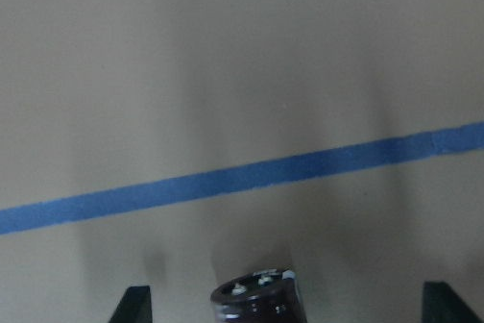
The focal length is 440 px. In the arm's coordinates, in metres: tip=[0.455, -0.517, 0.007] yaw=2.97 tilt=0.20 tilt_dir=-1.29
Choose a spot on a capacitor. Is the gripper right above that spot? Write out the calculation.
Capacitor: at (261, 318)
Where the gripper would land: (282, 294)
Offset right in the picture ≈ -0.007 m
Offset up in the picture ≈ -0.002 m
Picture right, in the arm's axes = (cos(yaw), sin(yaw)) = (cos(2.97), sin(2.97)) = (-0.985, 0.171)
Picture up, in the arm's axes = (-sin(yaw), cos(yaw)) = (-0.171, -0.985)
Move = offset right · picture right + offset up · picture up = -0.007 · (-0.985, 0.171) + (-0.002) · (-0.171, -0.985) = (0.007, 0.001) m
Target = tip + move = (0.455, -0.517) + (0.007, 0.001) = (0.462, -0.516) m
Length of the move = √(0.007² + 0.001²) = 0.007 m
Lined up (within 0.02 m)? 0.007 < 0.02, so yes
